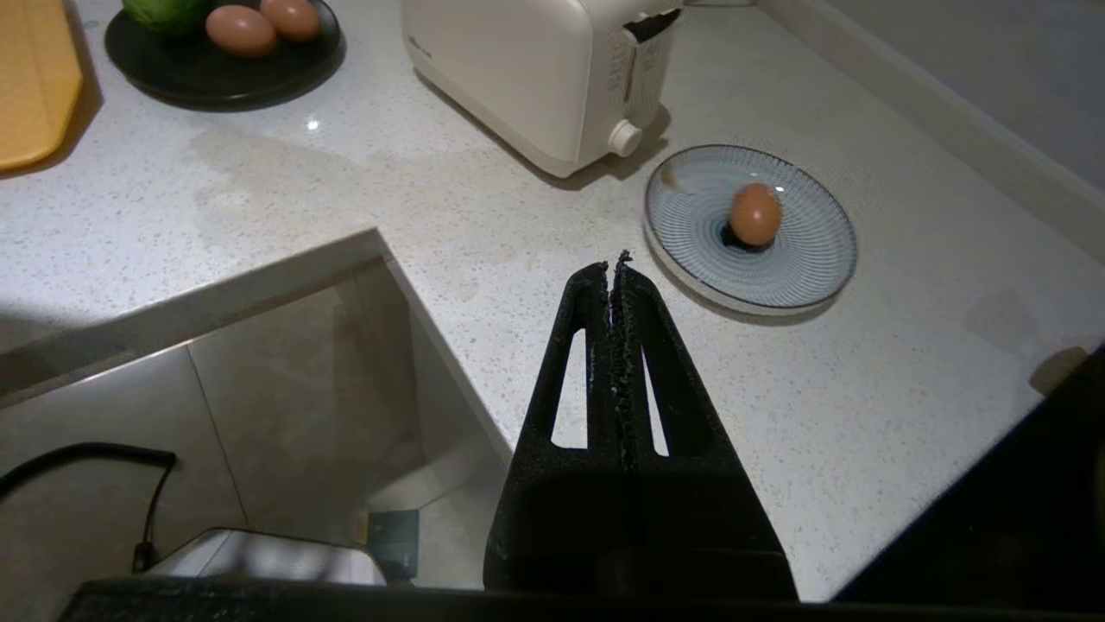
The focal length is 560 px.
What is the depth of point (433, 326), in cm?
41.0
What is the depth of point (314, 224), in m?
0.44
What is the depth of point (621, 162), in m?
0.53
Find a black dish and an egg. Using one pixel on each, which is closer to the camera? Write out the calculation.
Black dish: pixel (182, 70), depth ≈ 50.6 cm
Egg: pixel (757, 210), depth ≈ 45.0 cm
Compare the depths: 45.0 < 50.6
Closer: egg
